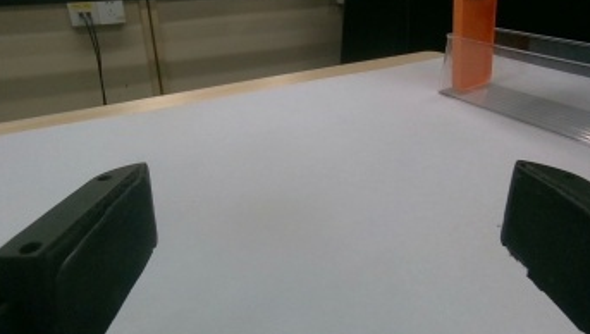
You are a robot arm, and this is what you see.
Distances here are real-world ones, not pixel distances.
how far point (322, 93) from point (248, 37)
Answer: 128.7 centimeters
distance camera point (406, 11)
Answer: 153.7 centimeters
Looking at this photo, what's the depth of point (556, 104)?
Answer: 37.1 centimeters
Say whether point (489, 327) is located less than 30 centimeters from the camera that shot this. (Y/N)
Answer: Y
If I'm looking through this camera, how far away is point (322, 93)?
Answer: 46.8 centimeters
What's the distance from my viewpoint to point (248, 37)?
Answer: 163.6 centimeters
